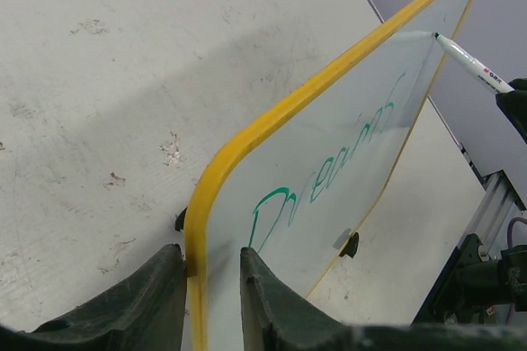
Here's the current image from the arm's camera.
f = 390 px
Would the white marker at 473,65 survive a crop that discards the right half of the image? No
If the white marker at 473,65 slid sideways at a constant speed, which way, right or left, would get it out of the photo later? Left
